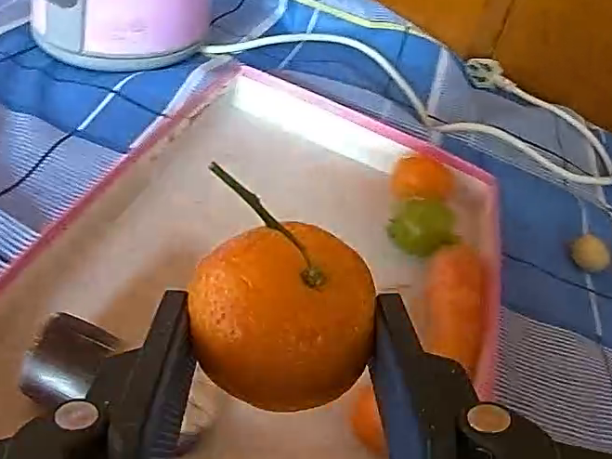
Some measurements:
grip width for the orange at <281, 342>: 1.4 inches
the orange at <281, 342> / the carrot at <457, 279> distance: 7.4 inches
